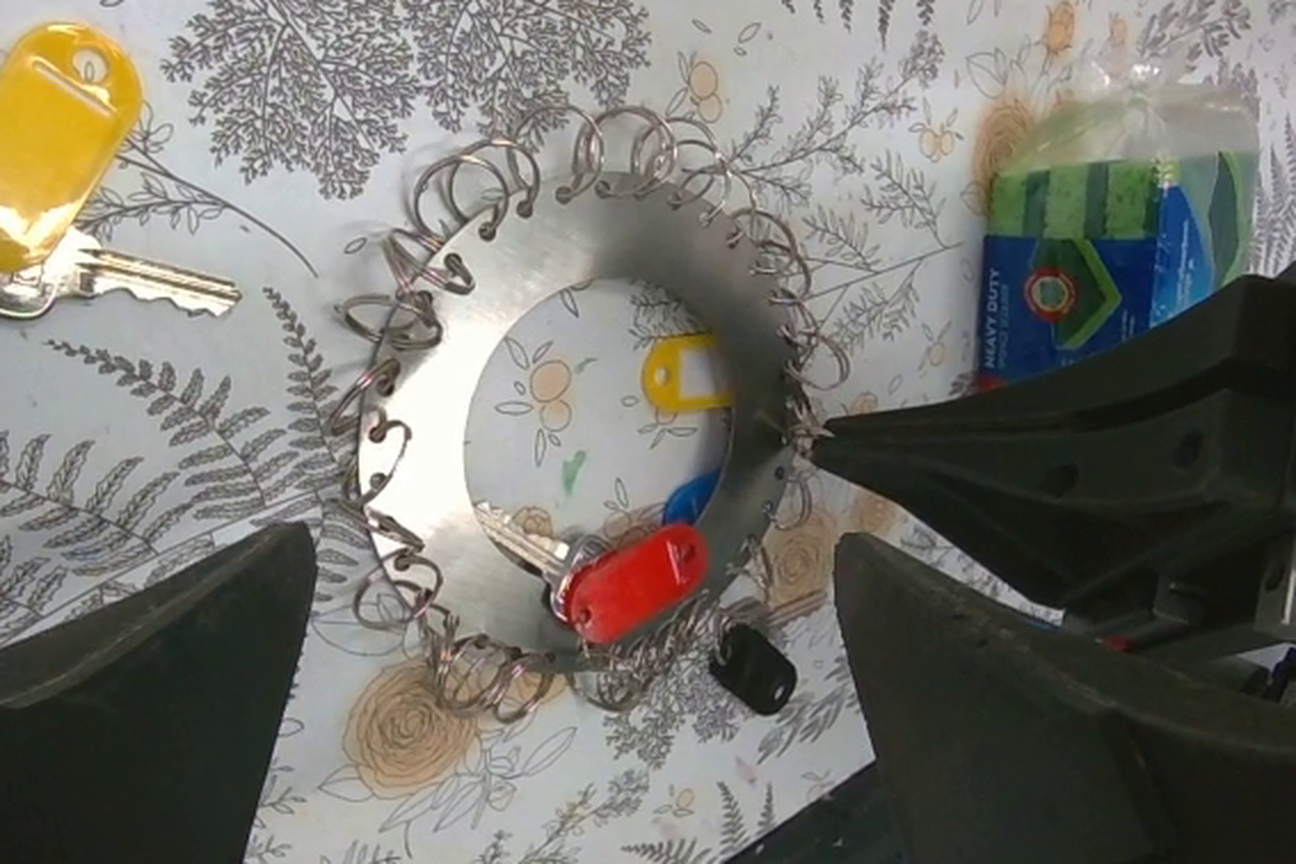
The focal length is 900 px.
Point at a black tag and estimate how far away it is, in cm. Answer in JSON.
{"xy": [746, 664], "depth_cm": 30.6}
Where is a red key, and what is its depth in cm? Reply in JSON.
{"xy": [650, 574], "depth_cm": 26.1}
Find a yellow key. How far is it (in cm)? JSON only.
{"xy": [40, 138], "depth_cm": 16.2}
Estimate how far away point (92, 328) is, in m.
0.177
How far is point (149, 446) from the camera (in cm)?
18.8
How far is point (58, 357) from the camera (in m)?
0.175
